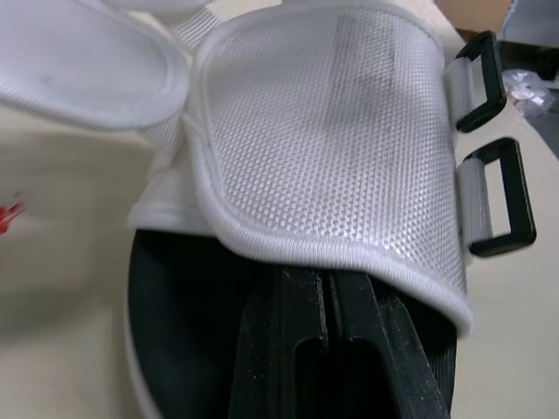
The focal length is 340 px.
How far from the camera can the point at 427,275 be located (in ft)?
0.238

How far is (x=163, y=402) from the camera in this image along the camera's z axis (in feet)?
0.265

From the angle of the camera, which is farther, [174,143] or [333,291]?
[174,143]

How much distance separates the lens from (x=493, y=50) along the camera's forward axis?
116mm

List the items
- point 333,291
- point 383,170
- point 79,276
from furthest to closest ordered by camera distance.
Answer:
point 79,276 → point 383,170 → point 333,291

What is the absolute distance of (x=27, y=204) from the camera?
12.8 cm

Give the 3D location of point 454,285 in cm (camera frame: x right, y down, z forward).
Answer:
(4.0, 1.7, 7.8)

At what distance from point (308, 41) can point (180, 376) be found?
0.106 meters

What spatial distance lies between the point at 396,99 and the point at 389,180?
3.0 centimetres

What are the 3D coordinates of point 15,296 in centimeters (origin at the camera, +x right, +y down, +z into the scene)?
(-8.3, 2.7, 10.6)

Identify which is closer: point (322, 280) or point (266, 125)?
point (322, 280)

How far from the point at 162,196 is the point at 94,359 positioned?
0.052 metres

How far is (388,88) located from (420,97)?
11mm

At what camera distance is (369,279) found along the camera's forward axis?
6.8 cm

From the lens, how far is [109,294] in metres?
0.110

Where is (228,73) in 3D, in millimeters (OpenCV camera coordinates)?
(-17, -43, 108)

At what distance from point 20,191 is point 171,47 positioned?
84 mm

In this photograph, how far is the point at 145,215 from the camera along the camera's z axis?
0.096 metres

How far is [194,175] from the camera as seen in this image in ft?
0.290

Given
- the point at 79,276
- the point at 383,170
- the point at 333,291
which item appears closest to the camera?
the point at 333,291

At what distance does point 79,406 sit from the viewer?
0.090 metres

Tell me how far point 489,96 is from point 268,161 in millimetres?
79

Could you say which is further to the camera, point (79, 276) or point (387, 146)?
point (79, 276)
